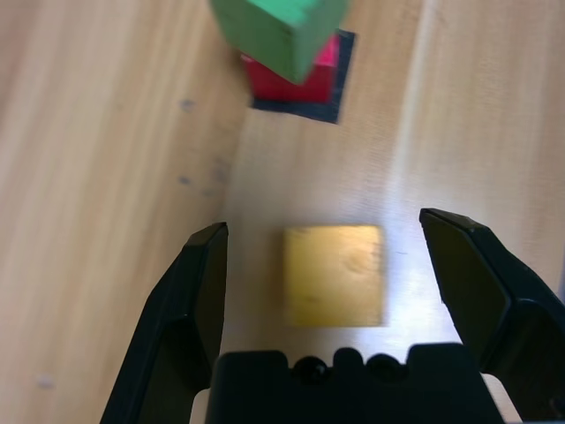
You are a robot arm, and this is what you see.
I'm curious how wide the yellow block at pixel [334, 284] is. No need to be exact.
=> 4 cm.
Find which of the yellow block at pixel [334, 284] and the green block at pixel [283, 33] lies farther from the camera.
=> The yellow block.
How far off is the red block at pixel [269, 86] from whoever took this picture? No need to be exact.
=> 18 cm.
